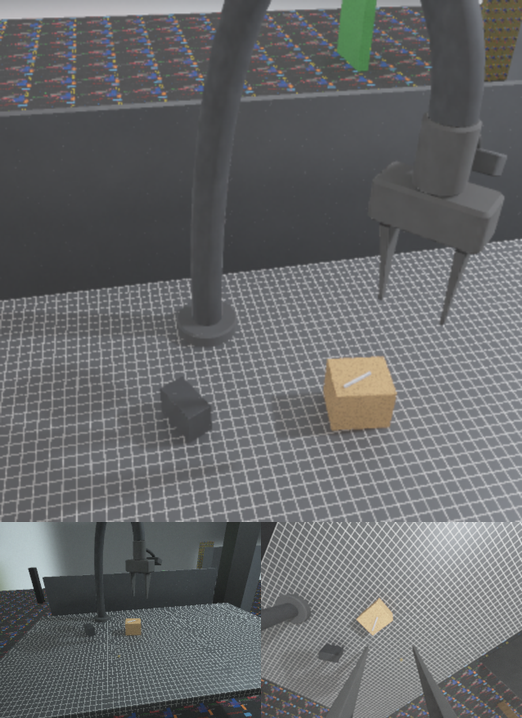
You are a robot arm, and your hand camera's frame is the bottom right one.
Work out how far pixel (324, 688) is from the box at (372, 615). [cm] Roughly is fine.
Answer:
~45 centimetres
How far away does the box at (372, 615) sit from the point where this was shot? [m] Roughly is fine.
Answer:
~0.27 metres
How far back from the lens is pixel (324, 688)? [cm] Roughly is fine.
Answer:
~46 centimetres
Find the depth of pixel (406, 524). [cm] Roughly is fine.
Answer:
~25 centimetres
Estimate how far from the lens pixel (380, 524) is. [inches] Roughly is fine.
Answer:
~10 inches
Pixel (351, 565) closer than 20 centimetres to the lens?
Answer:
no
